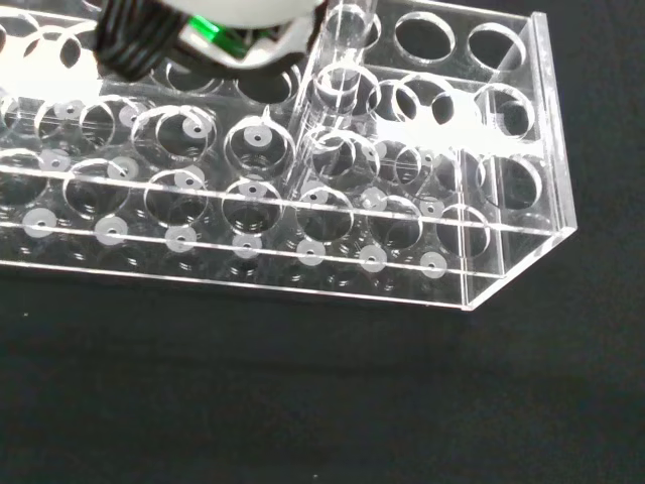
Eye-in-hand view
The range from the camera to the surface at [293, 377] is 217 mm.
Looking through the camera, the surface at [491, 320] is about 241 mm away.
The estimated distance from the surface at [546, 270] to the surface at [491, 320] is 35 mm.
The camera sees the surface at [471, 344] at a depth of 235 mm.
